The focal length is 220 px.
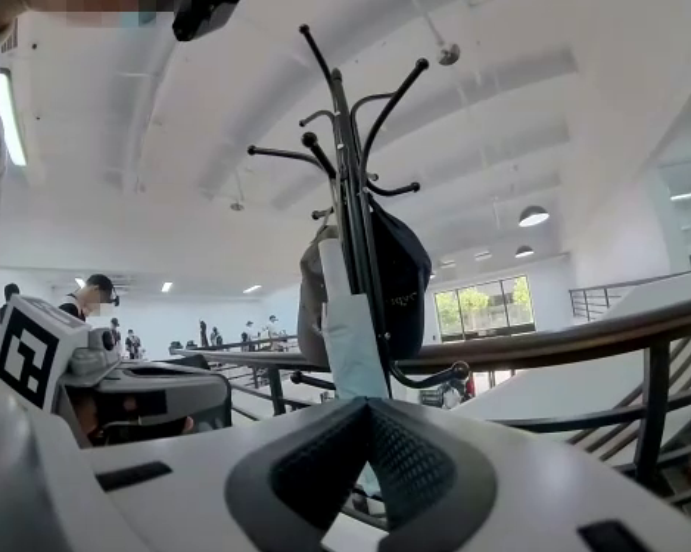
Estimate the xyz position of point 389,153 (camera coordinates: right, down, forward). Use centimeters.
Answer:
(69.6, -203.1, 341.5)

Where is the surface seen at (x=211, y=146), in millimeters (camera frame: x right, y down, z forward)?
(-1900, -1835, 2718)

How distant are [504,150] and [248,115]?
399.4cm

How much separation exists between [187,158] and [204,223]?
172.2 centimetres

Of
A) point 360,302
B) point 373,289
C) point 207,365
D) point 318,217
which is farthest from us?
point 207,365

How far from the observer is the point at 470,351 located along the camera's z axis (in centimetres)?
48.7

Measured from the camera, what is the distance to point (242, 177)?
135.59 inches

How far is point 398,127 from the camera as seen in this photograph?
9.663 ft

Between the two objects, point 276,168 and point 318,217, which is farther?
point 276,168

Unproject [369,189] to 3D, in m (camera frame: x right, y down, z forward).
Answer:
(0.041, -0.157, 0.388)

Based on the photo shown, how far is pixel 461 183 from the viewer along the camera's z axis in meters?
3.900

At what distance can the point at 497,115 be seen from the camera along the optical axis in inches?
97.30

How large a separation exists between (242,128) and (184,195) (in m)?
1.730

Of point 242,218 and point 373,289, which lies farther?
point 242,218

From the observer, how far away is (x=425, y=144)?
3203 mm

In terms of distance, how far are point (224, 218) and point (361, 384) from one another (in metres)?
4.900

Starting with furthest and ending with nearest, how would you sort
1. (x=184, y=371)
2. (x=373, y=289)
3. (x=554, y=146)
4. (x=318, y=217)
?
(x=554, y=146)
(x=318, y=217)
(x=373, y=289)
(x=184, y=371)

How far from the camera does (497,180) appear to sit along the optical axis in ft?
12.016

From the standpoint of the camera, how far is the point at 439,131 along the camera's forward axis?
9.600 ft

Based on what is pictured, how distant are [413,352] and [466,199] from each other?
5029 millimetres

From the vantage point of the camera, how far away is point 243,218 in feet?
14.530

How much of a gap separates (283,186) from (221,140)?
135.0cm

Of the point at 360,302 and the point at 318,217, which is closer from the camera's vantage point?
the point at 360,302
